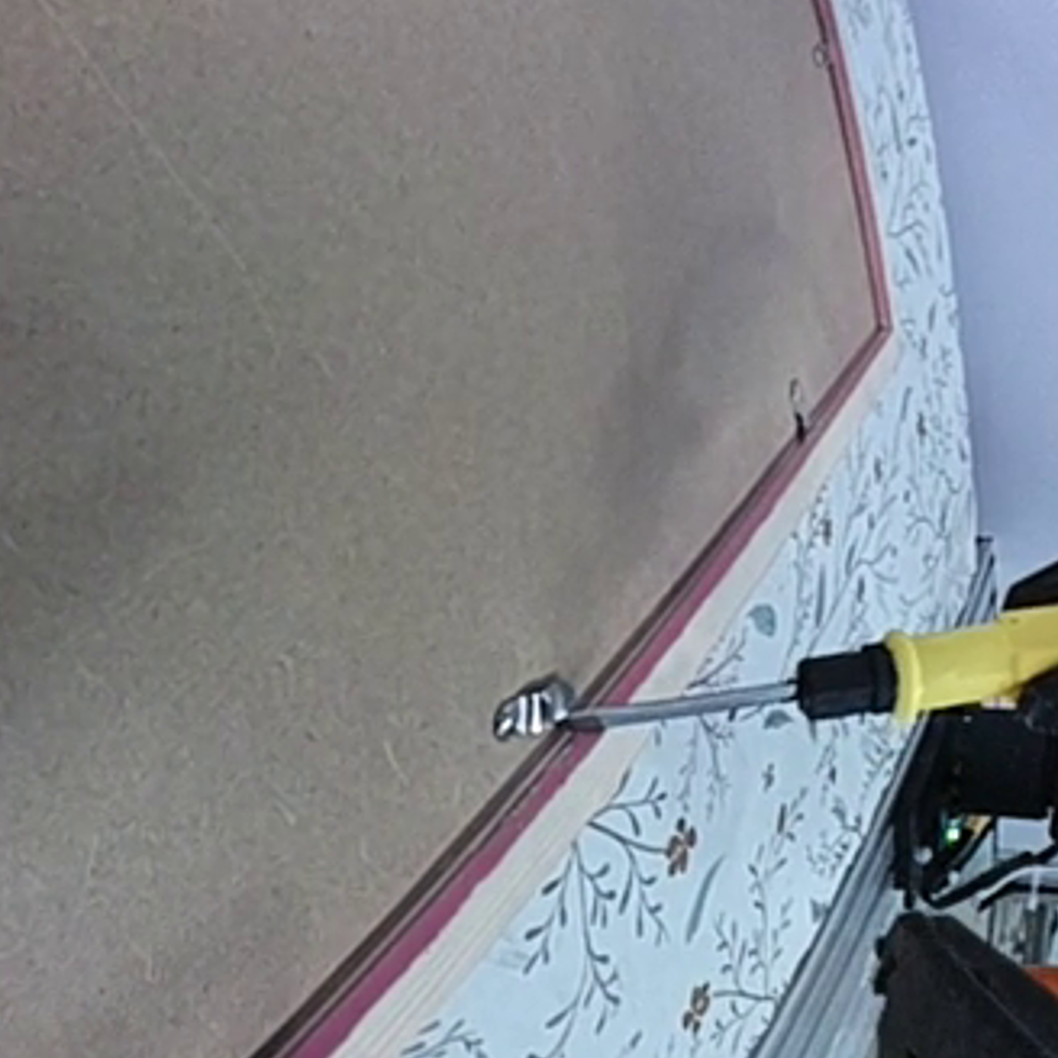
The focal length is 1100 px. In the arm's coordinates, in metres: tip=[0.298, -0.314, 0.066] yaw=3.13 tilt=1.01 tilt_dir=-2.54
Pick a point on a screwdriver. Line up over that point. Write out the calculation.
Screwdriver: at (1008, 649)
Where the gripper would land: (91, 873)
Offset right in the image ≈ 0.150 m
Offset up in the image ≈ 0.016 m
Image right, in the arm's axes = (cos(yaw), sin(yaw)) = (cos(3.13), sin(3.13)) = (-1.000, 0.012)
Image up, in the arm's axes = (-sin(yaw), cos(yaw)) = (-0.012, -1.000)
Move = offset right * image right + offset up * image up = 0.150 * (-1.000, 0.012) + 0.016 * (-0.012, -1.000) = (-0.150, -0.014) m
New position = tip + move = (0.298, -0.314) + (-0.150, -0.014) = (0.148, -0.328) m
Distance to move = sqrt((-0.150)^2 + (-0.014)^2) = 0.151 m
Lined up before moving (within 0.02 m)? 0.151 >= 0.02, so no
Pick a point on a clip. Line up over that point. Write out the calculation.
Clip: at (530, 711)
Where the gripper would land: (91, 873)
Offset right in the image ≈ 0.099 m
Offset up in the image ≈ 0.007 m
Image right, in the arm's axes = (cos(yaw), sin(yaw)) = (cos(3.13), sin(3.13)) = (-1.000, 0.012)
Image up, in the arm's axes = (-sin(yaw), cos(yaw)) = (-0.012, -1.000)
Move = offset right * image right + offset up * image up = 0.099 * (-1.000, 0.012) + 0.007 * (-0.012, -1.000) = (-0.099, -0.006) m
New position = tip + move = (0.298, -0.314) + (-0.099, -0.006) = (0.199, -0.320) m
Distance to move = sqrt((-0.099)^2 + (-0.006)^2) = 0.099 m
Lined up before moving (within 0.02 m)? 0.099 >= 0.02, so no
